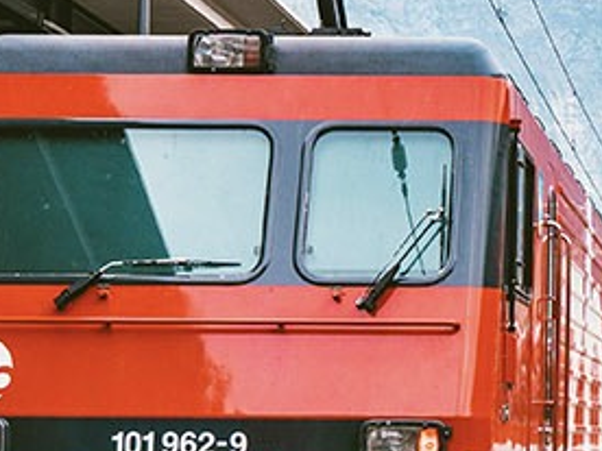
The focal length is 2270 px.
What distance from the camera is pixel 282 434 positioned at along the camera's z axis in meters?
6.81

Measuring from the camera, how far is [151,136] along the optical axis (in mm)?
7118

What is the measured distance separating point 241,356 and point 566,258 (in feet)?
8.76

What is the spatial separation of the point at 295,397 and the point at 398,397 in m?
0.30

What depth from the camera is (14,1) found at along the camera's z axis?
1346 cm

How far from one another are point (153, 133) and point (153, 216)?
0.26 metres

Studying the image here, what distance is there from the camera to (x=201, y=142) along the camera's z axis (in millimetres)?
7097

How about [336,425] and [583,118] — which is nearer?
[336,425]

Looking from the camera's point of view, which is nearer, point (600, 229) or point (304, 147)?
point (304, 147)

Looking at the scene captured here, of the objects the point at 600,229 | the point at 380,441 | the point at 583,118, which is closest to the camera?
the point at 380,441

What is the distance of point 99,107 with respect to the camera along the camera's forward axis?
23.5 feet

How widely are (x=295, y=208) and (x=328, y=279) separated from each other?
24cm

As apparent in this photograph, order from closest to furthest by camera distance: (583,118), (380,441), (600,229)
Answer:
(380,441) < (600,229) < (583,118)

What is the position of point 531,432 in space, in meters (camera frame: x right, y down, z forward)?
(0.80, 0.73, 8.03)

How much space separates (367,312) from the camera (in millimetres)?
6821

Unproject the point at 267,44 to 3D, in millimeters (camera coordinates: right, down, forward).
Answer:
(-98, -558, 7153)

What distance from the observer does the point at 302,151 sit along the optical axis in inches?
276

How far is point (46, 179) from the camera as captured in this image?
23.4 ft

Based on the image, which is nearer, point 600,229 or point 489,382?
point 489,382

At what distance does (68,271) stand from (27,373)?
12.8 inches

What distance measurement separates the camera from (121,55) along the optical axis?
23.8 feet

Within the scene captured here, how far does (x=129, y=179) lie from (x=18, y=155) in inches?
13.9

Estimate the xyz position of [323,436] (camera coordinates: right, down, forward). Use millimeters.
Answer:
(70, 621, 6784)
